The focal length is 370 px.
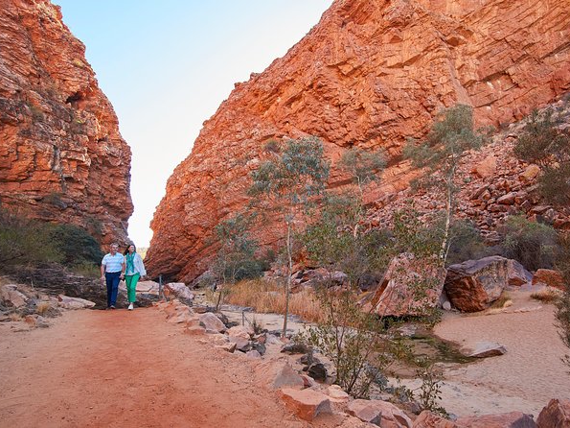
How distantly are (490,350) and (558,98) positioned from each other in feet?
94.1

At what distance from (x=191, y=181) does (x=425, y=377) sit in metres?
33.8

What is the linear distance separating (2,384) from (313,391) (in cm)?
280

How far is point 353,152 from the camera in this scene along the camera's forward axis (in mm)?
23790

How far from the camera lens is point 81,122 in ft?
107

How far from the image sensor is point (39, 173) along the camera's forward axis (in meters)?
27.6

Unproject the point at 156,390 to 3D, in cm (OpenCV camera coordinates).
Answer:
(-114, 156, 326)

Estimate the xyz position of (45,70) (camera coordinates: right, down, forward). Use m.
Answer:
(-20.66, -12.37, 31.86)

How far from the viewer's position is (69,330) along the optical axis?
238 inches

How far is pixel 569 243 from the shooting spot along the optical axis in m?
6.52

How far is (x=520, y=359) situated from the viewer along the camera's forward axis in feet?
24.8

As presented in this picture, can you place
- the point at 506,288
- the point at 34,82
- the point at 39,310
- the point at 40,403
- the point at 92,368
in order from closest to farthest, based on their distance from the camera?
the point at 40,403
the point at 92,368
the point at 39,310
the point at 506,288
the point at 34,82

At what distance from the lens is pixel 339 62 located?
1328 inches

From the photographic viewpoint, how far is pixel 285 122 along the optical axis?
34754 mm

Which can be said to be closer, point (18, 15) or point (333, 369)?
point (333, 369)

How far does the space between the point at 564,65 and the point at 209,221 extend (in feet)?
104

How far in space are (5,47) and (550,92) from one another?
4287 cm

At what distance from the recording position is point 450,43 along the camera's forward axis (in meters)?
32.6

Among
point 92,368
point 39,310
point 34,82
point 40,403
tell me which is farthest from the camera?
point 34,82

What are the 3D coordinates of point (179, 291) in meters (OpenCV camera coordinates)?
(-4.49, 3.29, 15.65)

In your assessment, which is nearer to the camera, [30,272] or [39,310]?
[39,310]

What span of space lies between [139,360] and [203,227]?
2946cm

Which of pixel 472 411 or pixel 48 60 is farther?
pixel 48 60
